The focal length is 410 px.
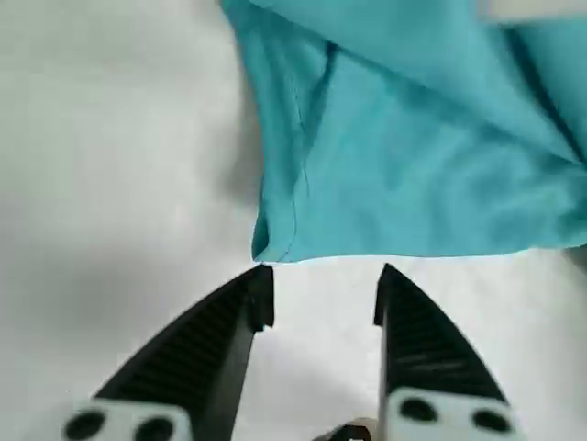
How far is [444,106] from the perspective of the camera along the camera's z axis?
0.626 ft

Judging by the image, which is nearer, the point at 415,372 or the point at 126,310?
the point at 415,372

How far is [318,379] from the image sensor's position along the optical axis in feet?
0.841

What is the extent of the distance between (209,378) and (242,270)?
142 mm

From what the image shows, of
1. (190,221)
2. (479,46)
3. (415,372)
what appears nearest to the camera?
(415,372)

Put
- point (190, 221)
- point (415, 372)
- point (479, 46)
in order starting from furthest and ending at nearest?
point (190, 221) > point (479, 46) > point (415, 372)

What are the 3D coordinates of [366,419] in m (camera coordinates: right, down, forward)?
(0.047, 0.128, 0.268)

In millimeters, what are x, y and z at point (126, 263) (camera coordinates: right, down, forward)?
(-91, 23, 226)

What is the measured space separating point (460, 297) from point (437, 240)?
46 mm

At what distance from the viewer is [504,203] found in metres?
0.206

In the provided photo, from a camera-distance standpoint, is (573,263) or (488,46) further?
(573,263)

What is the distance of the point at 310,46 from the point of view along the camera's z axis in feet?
0.590

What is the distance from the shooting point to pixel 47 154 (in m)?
0.202

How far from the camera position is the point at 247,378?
0.840 ft

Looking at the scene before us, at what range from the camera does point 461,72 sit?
0.177 metres

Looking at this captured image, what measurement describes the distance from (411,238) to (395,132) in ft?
0.178

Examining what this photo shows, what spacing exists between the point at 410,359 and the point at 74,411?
6.6 cm

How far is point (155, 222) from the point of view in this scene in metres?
0.217

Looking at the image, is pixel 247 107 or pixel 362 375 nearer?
pixel 247 107

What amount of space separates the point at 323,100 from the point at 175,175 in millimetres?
81

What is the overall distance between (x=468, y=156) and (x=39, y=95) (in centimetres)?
20.2

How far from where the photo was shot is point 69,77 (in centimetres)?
18.8

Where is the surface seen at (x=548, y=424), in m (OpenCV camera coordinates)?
(0.167, 0.133, 0.270)
